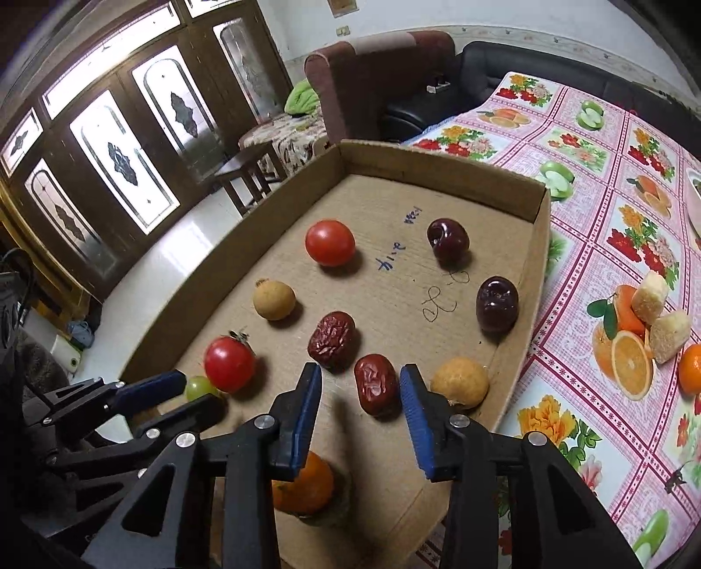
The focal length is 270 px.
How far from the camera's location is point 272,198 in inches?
8.39

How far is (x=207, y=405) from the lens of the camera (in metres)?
0.12

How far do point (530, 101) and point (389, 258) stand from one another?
409mm

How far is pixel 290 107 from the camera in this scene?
1919 mm

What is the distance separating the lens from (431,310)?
15.7cm

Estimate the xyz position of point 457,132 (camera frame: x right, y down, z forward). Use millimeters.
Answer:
(132, -223, 289)

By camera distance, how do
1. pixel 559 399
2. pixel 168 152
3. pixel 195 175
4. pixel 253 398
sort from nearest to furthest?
pixel 559 399 → pixel 253 398 → pixel 168 152 → pixel 195 175

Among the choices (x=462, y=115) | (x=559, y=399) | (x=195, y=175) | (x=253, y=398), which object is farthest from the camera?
(x=195, y=175)

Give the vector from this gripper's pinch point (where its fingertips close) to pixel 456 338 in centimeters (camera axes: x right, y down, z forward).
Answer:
(5.5, -1.6, 1.5)

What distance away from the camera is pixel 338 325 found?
14.4 centimetres

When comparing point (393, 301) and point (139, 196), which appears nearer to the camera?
point (393, 301)

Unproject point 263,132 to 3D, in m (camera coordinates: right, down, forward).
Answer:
(-0.810, -1.445, 1.882)

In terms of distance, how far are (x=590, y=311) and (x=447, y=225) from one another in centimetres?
11.9

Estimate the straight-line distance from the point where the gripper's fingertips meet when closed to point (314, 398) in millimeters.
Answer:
35

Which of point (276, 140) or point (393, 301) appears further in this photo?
point (276, 140)

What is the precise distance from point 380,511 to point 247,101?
10.755 ft

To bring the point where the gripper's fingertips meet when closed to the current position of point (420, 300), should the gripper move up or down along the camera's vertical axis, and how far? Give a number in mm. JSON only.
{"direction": "up", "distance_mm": 37}

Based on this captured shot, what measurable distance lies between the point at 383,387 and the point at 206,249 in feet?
7.11

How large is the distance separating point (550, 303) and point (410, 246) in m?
0.11

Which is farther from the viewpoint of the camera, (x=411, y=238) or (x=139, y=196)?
(x=139, y=196)

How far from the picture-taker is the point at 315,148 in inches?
53.24

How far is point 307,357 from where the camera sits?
15.7 centimetres

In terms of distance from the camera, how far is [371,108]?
3.517 feet

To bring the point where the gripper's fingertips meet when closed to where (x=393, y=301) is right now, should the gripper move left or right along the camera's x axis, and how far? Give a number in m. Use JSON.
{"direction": "right", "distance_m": 0.021}

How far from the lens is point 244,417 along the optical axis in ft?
0.47

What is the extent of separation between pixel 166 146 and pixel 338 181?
281.7 cm

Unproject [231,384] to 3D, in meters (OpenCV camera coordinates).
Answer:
(-0.071, 0.047, 0.136)
